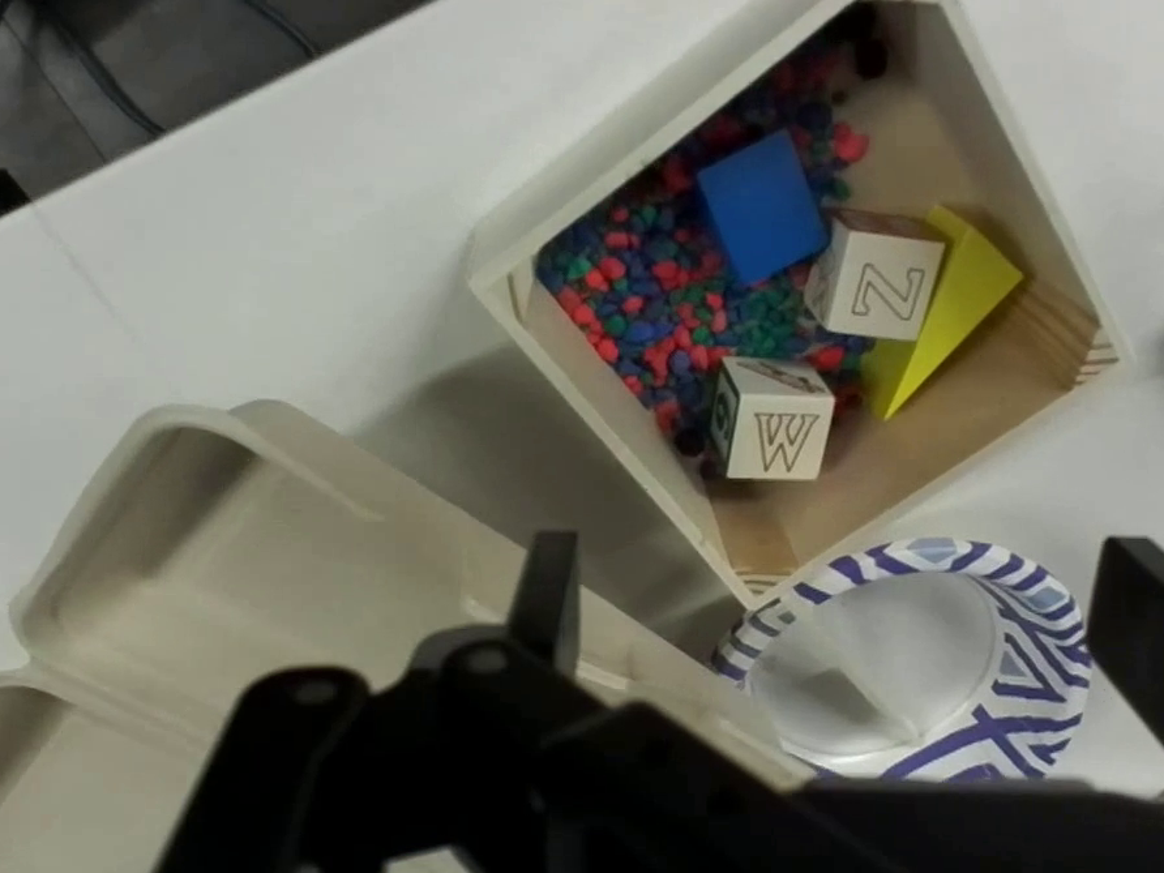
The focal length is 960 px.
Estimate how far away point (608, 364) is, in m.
0.31
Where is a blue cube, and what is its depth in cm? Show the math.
Pixel: (760, 205)
Edge pixels: (738, 150), (788, 268)
Apparent span = sqrt((788 - 738)**2 + (268 - 150)**2) = 128 px
True span ~ 3.7 cm
Depth = focal length * true span / apparent span = 960 * 3.7 / 128 = 27.8 cm
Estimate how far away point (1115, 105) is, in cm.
29.2
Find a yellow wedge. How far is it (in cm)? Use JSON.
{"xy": [951, 306], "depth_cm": 28.5}
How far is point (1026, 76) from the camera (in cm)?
28.5
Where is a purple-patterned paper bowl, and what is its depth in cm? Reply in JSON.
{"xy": [1023, 653], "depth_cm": 37.0}
